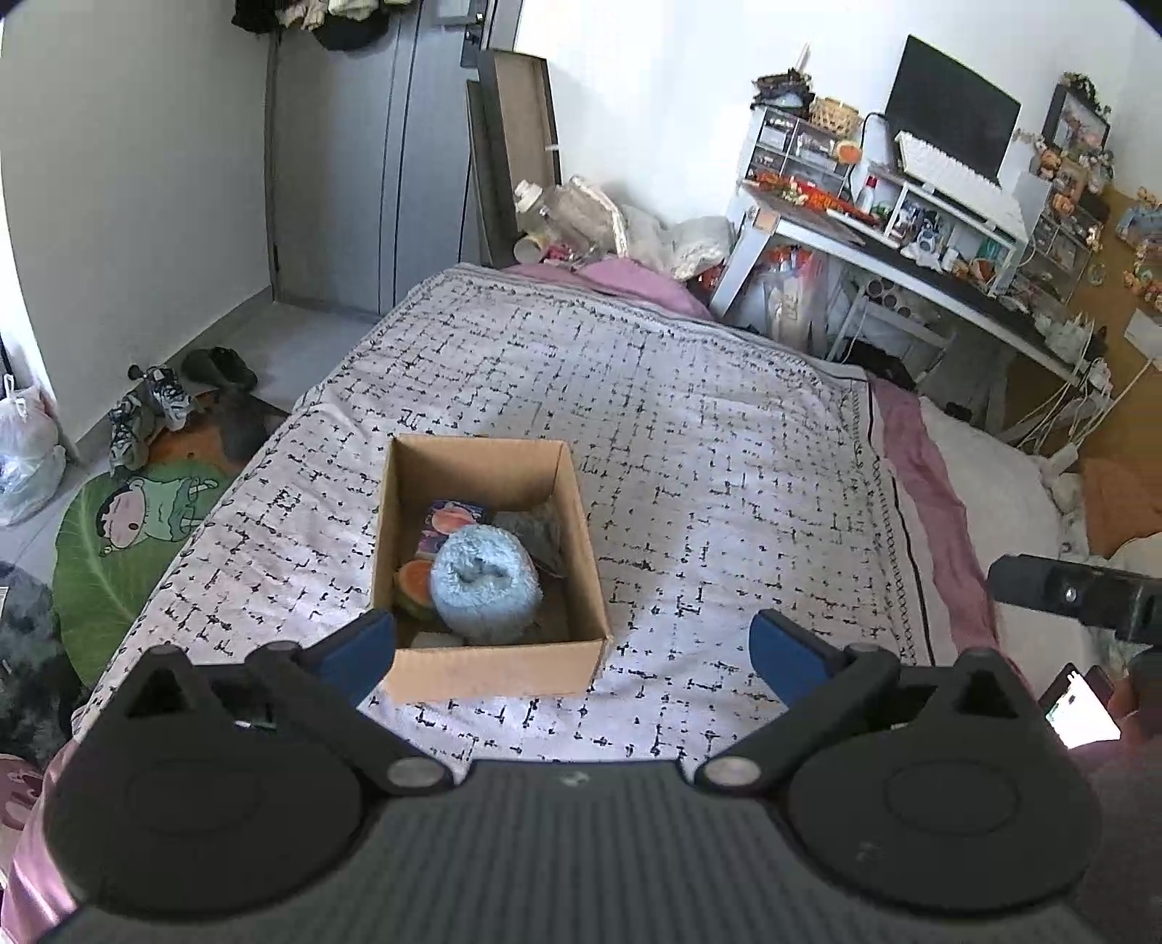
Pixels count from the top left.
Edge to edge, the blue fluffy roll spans 8.0 cm.
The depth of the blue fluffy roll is 36.6 cm.
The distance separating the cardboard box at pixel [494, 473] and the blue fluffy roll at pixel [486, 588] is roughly 13.7 cm.
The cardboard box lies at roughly 47.6 cm from the camera.
